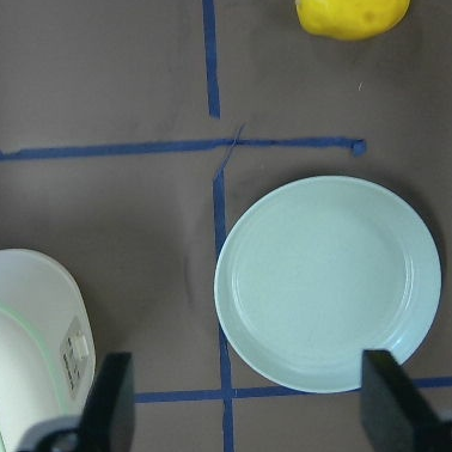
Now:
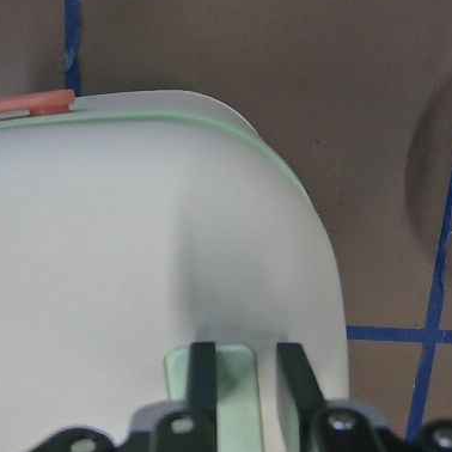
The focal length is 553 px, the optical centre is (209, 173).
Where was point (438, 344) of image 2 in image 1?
[233, 399]
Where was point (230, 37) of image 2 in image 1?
[50, 207]
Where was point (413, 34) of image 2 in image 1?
[171, 192]
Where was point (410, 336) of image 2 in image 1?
[213, 395]
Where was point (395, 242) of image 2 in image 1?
[187, 330]
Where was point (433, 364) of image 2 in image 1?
[233, 414]
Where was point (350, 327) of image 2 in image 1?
[168, 393]
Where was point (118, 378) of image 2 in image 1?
out of view
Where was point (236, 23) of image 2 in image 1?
[53, 198]
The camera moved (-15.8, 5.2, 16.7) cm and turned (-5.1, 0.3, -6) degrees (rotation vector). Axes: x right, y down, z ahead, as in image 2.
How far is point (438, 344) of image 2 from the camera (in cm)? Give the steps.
Same point in image 1: (233, 399)
Lens distortion: small
With the camera's turn undone = (233, 399) rotated by (5.1, -0.3, 6) degrees = (209, 345)
Parallax in x = 209 - 438 = -229 px
Pixels from centre = 209 - 209 = 0 px
Depth = (focal length × move right - pixels from centre × move ahead) / parallax = (553 × (-15.8) - 0 × 16.7) / (-229) = (-8737.4 - 0) / (-229) = -8737.4 / (-229) = 38.2 cm
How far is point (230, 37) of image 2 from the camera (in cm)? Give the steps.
Same point in image 1: (50, 207)
Lens distortion: small
With the camera's turn undone = (50, 207) rotated by (5.1, -0.3, 6) degrees = (47, 141)
Parallax in x = 47 - 230 = -183 px
Pixels from centre = 47 - 209 = -162 px
Depth = (focal length × move right - pixels from centre × move ahead) / parallax = (553 × (-15.8) - (-162) × 16.7) / (-183) = (-8737.4 - (-2705.4)) / (-183) = -6032 / (-183) = 33.0 cm
